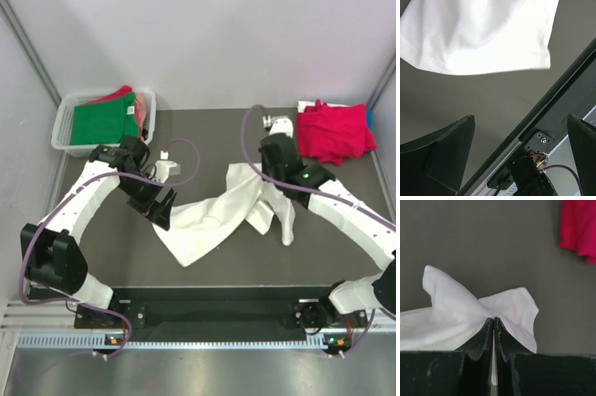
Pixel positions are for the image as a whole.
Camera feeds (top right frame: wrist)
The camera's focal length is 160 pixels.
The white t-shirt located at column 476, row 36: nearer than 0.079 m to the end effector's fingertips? No.
